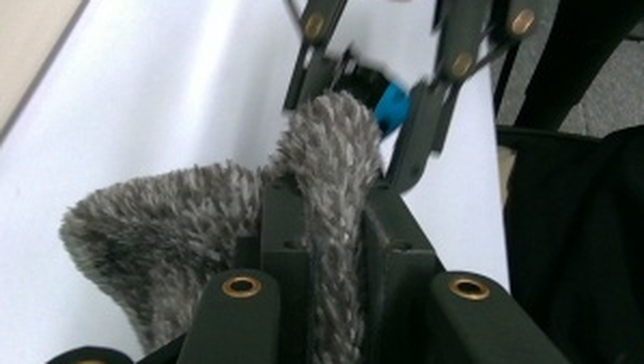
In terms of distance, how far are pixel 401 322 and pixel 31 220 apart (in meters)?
0.244

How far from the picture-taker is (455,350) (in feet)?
0.207

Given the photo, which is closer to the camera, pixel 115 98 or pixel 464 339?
pixel 464 339

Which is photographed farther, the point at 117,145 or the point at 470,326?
the point at 117,145

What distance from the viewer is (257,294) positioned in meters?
0.067

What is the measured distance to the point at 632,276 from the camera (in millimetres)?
330

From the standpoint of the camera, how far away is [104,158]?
0.269 metres

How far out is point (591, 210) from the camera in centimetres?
36.8

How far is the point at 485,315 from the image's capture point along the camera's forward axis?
6.7cm

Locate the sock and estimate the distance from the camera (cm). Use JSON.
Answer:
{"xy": [317, 190], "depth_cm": 9.2}

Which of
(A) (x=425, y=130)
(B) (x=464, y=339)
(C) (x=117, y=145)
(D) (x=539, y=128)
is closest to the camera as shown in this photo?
(B) (x=464, y=339)

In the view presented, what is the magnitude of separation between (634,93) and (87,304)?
1.295 m

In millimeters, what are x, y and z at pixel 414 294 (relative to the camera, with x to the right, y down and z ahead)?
(15, 18, 78)

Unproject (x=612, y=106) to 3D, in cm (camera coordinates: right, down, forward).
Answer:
(67.6, -17.6, 114.2)

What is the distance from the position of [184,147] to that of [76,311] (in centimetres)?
10.8

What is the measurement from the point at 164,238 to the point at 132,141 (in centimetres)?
19.4

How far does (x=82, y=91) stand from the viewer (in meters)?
0.286

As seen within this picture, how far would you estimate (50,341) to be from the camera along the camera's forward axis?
22.4cm
